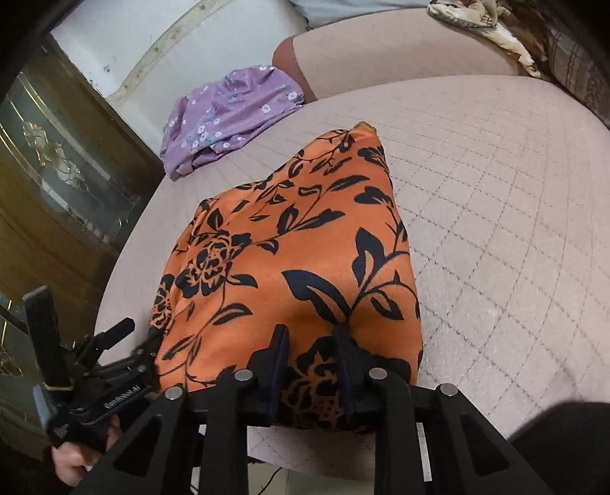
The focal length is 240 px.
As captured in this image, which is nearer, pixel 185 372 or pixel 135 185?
pixel 185 372

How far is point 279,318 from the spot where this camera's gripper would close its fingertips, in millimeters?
20

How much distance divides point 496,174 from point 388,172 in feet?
0.427

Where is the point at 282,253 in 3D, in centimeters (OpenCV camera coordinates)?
(-1.7, -0.9, 15.7)

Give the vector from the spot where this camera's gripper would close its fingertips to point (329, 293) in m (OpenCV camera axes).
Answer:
(0.010, -0.022, -0.001)

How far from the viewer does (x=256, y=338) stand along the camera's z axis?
5.18 inches

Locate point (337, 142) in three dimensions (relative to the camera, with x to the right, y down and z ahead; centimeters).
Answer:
(3.0, -13.1, 22.1)

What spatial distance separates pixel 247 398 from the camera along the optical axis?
0.070m

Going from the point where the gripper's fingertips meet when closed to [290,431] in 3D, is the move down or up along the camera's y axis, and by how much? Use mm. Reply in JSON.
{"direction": "down", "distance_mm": 94}

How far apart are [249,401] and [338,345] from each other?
0.046 metres

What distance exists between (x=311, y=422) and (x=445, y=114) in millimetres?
403

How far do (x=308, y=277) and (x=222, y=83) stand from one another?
29.84 inches

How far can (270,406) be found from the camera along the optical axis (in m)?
0.068

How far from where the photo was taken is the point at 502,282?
0.421 ft

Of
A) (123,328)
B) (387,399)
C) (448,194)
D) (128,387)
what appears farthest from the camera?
(123,328)

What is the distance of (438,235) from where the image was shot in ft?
0.568

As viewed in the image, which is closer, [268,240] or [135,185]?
[268,240]

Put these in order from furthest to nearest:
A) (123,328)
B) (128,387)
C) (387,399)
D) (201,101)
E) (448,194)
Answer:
1. (201,101)
2. (123,328)
3. (448,194)
4. (128,387)
5. (387,399)

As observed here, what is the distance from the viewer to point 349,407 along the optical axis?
0.223ft

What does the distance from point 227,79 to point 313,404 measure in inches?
30.68

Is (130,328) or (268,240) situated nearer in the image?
(268,240)

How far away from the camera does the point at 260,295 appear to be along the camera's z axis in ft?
0.479

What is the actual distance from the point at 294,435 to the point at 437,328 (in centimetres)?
13.4

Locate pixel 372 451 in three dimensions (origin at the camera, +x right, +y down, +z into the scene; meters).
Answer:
(0.044, 0.128, 0.122)

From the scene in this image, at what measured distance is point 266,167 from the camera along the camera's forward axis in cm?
36.3

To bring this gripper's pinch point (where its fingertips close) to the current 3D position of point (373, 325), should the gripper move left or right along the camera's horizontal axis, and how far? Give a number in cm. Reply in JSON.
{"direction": "right", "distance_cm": 3.1}

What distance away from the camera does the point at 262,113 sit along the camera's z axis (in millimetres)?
488
